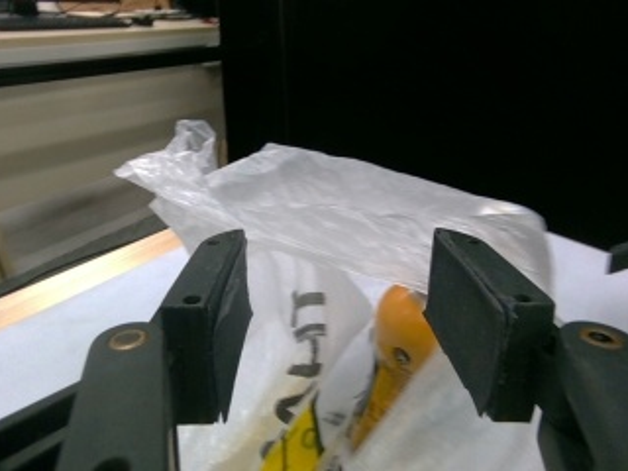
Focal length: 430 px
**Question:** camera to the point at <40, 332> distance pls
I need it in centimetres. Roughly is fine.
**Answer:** Approximately 36 centimetres.

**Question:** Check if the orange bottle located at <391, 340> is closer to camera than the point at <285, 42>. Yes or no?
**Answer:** Yes.

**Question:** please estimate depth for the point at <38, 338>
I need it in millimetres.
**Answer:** Approximately 351 millimetres.

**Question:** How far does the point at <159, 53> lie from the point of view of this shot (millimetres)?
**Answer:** Approximately 1132 millimetres.

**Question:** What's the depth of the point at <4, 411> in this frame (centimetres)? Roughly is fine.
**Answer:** Approximately 29 centimetres.

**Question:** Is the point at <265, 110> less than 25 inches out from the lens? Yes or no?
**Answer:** No.

